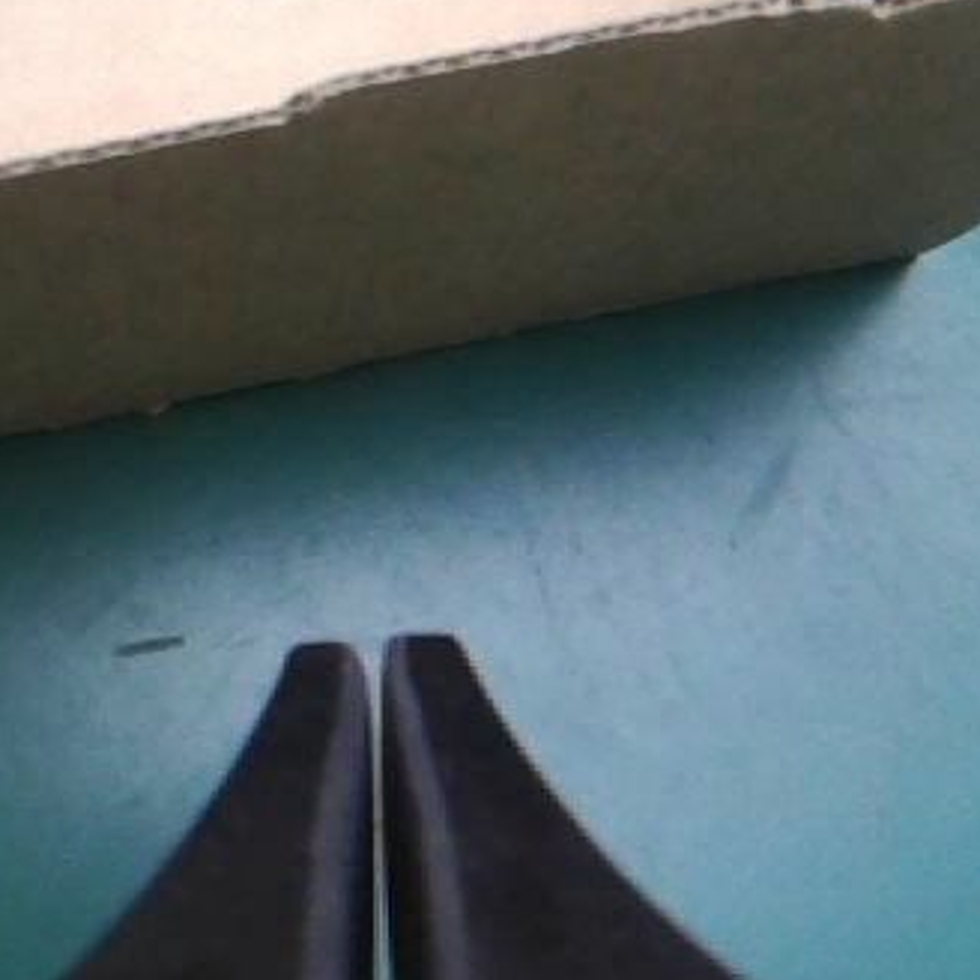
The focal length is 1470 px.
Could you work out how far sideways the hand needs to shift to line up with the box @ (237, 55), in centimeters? Approximately 2.1 cm to the left.
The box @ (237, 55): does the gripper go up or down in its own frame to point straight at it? The gripper should go up.
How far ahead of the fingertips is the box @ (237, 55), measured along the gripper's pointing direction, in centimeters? Approx. 15.4 cm.
